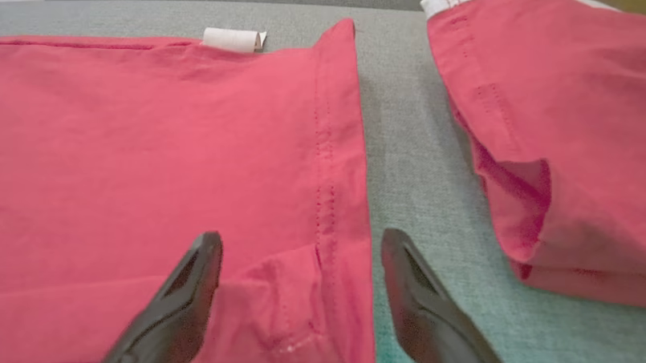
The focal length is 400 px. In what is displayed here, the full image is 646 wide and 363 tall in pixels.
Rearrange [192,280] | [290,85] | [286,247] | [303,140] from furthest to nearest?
[290,85], [303,140], [286,247], [192,280]

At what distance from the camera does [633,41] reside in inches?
6.58

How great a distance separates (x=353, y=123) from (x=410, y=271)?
0.239 ft

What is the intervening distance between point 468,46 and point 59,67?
188 millimetres

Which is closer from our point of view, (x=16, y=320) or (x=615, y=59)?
(x=16, y=320)

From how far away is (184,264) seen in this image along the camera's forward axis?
9.1 centimetres

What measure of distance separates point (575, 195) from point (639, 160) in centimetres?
4.4

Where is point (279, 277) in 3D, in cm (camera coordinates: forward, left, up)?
(11.0, 1.2, -2.7)

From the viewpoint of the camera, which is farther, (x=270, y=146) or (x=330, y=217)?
(x=270, y=146)

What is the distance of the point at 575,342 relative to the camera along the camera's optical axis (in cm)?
11.6

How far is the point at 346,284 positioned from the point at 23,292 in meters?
0.092

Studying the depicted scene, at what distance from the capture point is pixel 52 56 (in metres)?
0.188

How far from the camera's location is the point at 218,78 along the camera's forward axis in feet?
0.614

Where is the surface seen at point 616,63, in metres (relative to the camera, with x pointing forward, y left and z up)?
(0.158, -0.111, 0.044)

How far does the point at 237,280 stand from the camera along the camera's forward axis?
0.112 m

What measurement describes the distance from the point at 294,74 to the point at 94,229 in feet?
0.346

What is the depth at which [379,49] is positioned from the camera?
9.34 inches

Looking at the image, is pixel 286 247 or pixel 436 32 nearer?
pixel 286 247

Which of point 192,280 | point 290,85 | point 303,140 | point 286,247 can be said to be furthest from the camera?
point 290,85

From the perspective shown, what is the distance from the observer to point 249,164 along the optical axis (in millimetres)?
147

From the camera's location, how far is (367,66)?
0.219 meters

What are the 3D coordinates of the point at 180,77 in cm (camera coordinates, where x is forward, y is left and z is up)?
(18.8, 6.8, 5.0)

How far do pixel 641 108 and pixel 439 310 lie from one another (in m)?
0.123
